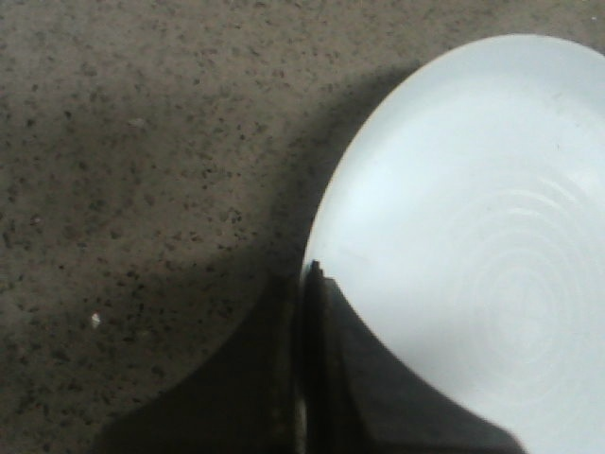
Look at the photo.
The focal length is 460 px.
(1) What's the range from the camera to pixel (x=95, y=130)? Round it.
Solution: Around 14 centimeters
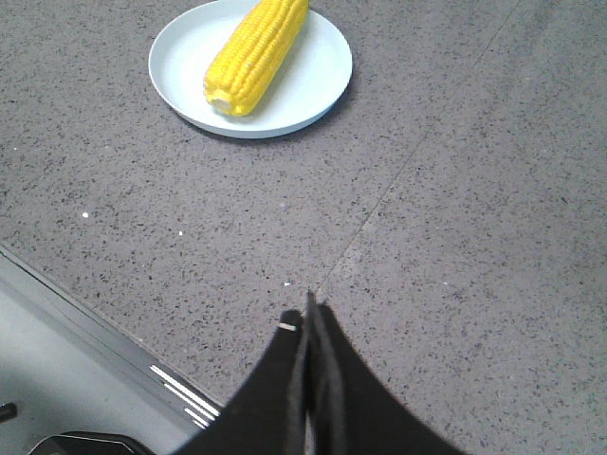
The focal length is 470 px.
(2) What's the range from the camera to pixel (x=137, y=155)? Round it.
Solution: Around 39 centimeters
